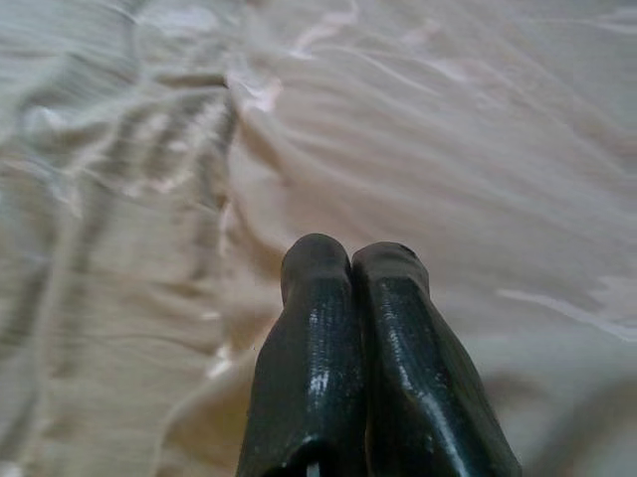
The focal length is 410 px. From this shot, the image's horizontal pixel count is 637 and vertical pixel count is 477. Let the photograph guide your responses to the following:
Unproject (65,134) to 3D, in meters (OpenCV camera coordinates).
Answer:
(-0.177, -0.073, 0.278)

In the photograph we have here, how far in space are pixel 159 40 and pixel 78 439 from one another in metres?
0.33

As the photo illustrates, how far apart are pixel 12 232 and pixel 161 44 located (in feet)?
0.72

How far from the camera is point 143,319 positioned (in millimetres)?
228

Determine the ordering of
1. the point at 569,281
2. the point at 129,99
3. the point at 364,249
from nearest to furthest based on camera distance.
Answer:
the point at 364,249 < the point at 569,281 < the point at 129,99

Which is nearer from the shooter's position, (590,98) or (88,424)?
(88,424)

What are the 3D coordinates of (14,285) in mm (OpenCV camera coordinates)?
(-168, 25, 220)

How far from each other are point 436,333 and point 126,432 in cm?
19.5

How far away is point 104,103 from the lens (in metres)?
0.30

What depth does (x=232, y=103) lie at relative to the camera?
0.34 meters

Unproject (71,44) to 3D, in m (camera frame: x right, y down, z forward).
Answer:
(-0.207, -0.162, 0.331)

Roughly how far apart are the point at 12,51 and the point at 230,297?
0.27 m

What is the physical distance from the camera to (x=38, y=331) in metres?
0.21

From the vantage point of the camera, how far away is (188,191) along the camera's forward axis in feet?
0.92

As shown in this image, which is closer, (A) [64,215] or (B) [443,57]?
(A) [64,215]

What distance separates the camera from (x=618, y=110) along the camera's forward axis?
0.27 meters

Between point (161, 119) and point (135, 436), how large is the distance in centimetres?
22.2

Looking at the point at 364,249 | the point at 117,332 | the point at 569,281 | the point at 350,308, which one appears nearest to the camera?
the point at 350,308

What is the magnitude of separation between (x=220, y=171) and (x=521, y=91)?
0.23m

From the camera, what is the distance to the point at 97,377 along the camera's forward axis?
20.7 centimetres

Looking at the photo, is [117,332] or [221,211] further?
[221,211]

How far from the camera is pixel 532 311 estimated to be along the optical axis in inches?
6.94

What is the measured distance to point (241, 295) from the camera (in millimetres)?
248
